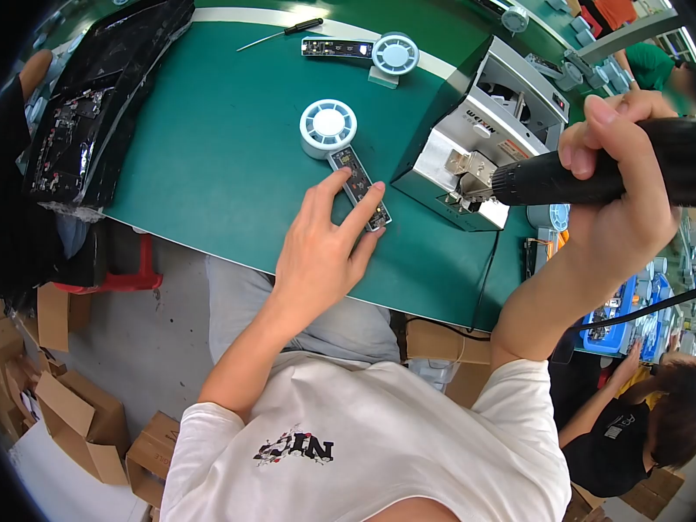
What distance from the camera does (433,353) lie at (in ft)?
2.551

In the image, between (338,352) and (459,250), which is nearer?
(459,250)

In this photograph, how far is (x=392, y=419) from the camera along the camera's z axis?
269mm

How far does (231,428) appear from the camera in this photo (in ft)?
0.874

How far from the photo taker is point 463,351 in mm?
779

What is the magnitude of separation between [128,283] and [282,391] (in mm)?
929

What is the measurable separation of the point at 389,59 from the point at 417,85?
2.95 inches

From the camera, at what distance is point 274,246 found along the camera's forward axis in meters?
0.299

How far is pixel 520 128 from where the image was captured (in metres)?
0.184

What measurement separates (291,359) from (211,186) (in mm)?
313

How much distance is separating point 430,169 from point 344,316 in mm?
287

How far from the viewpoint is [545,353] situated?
0.779 feet

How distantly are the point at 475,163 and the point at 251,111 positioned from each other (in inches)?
10.81

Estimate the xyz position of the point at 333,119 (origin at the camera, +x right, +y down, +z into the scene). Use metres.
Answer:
(-0.018, -0.145, 0.246)

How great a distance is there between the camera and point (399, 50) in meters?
0.250

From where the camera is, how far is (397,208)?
1.068 ft

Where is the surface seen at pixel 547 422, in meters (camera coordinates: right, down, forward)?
(0.214, 0.180, 0.190)

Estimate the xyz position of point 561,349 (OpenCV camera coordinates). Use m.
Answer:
(0.389, 0.164, 0.355)

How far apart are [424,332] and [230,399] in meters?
0.650
